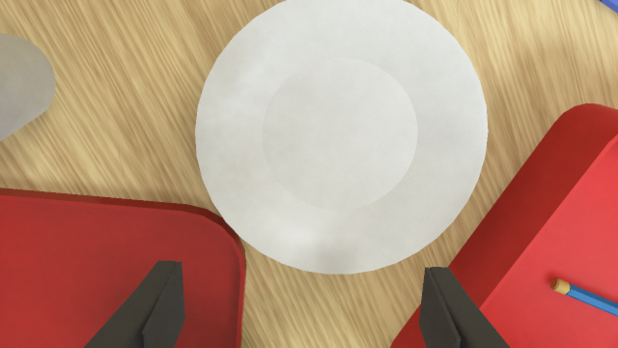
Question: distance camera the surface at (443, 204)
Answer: 28.3 cm

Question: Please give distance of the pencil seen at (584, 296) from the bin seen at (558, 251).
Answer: 3.2 cm

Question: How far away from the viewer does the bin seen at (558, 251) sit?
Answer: 30.7 cm

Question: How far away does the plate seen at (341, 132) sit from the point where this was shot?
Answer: 28.2 cm

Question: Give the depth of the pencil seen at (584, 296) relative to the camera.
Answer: 30.8 cm

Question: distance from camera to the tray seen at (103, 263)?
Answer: 30.5 cm

